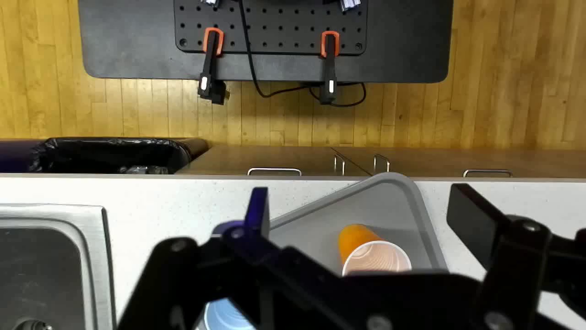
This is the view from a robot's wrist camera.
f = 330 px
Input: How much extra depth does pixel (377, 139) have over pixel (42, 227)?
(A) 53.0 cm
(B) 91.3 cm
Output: B
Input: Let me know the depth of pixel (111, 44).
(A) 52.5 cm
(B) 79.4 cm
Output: A
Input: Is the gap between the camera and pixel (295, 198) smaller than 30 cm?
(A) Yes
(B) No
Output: B
